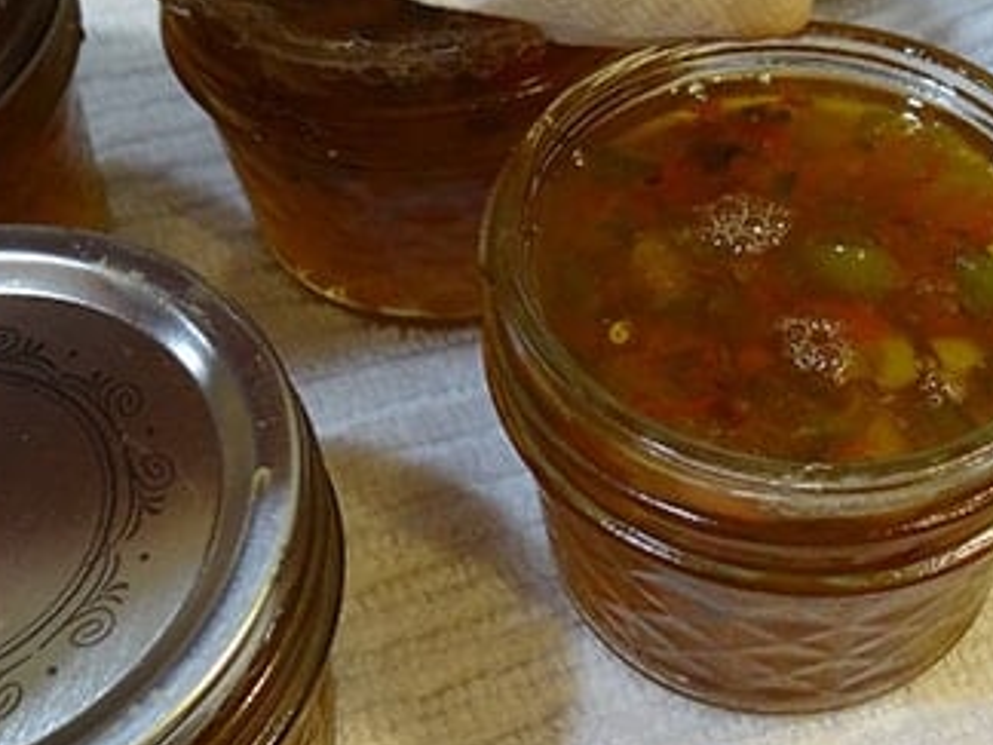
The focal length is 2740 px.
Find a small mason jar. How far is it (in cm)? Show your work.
Pixel: (795, 351)
Edges: (740, 706), (844, 32)
Apparent size = √((844 − 740)² + (706 − 32)²) = 682 px
True size ≈ 7.7 cm
Distance = focal length × true size / apparent size = 2740 × 7.7 / 682 = 30.9 cm
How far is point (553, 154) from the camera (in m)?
0.319
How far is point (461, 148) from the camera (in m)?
0.337
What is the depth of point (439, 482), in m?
0.338
